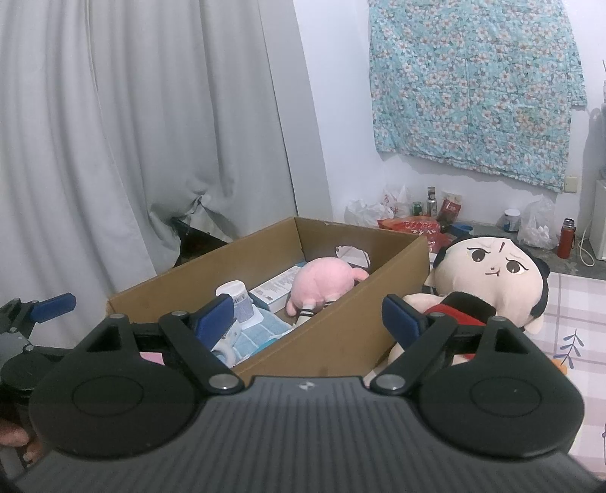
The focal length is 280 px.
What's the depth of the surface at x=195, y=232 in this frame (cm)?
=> 136.5 cm
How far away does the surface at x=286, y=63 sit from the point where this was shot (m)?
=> 1.201 m
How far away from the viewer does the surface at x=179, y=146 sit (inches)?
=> 44.9 in
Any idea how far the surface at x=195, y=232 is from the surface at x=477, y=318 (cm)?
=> 134.6 cm
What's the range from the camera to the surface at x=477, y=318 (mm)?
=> 229 mm
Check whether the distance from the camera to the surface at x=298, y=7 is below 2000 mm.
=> Yes
